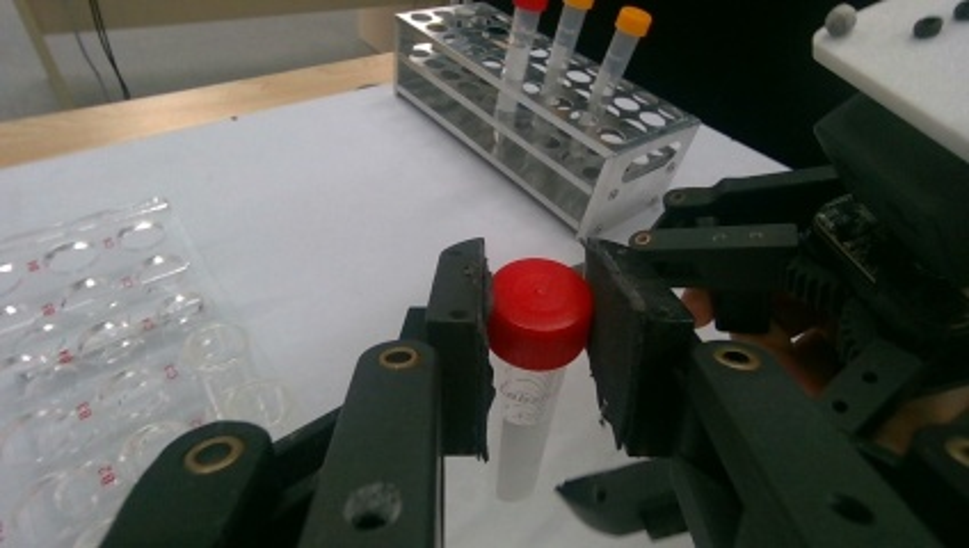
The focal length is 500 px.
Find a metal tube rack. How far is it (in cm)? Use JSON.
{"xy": [593, 165], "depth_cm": 32.5}
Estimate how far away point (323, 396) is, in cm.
23.9
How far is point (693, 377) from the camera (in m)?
0.071
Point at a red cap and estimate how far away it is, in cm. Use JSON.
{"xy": [540, 320], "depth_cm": 9.1}
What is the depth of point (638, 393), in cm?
8.0
